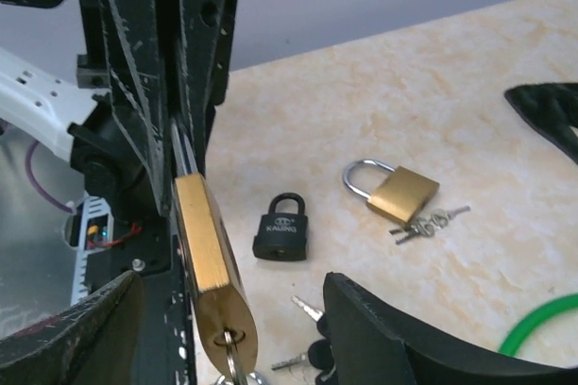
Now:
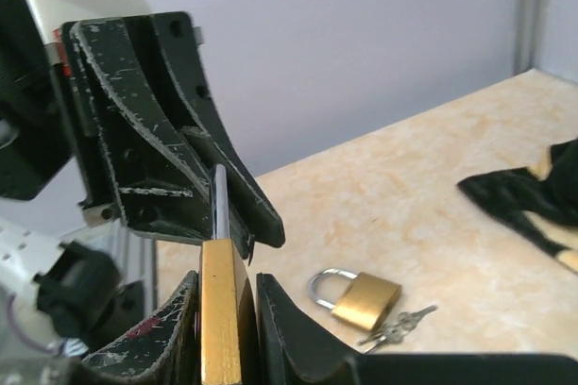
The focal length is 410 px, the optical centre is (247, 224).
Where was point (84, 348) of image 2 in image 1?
[106, 210]
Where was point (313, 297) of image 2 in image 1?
[348, 184]
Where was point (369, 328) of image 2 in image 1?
[404, 221]
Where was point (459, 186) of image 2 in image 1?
[507, 94]
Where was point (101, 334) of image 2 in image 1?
[131, 196]
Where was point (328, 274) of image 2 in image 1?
[366, 164]
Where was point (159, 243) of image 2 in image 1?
hidden
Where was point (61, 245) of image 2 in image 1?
[95, 97]
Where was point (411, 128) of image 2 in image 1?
[461, 26]
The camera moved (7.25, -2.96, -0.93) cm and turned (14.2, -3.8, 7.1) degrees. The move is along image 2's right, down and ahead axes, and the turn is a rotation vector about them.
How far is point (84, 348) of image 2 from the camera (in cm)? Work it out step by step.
Match in image 1: (106, 210)
Lens distortion: small
Corrected for the turn = (106, 210) rotated by (-14.2, 3.8, -7.1) degrees = (138, 328)
Shift in x = 138 - 84 = 54 px
Pixels from centre = 138 - 247 = -109 px
Depth = (focal length * move right - pixels from centre * move ahead) / shift = (410 * 7.25 - (-109) * (-0.93)) / 54 = (2972.5 - 101.37) / 54 = 2871.13 / 54 = 53.2 cm
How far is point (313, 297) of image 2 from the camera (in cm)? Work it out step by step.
Match in image 1: (348, 184)
Lens distortion: small
Corrected for the turn = (348, 184) rotated by (-14.2, 3.8, -7.1) degrees = (378, 272)
Shift in x = 378 - 313 = 65 px
Pixels from centre = 378 - 247 = 131 px
Depth = (focal length * move right - pixels from centre * move ahead) / shift = (410 * 7.25 - 131 * (-0.93)) / 65 = (2972.5 - (-121.83)) / 65 = 3094.33 / 65 = 47.6 cm
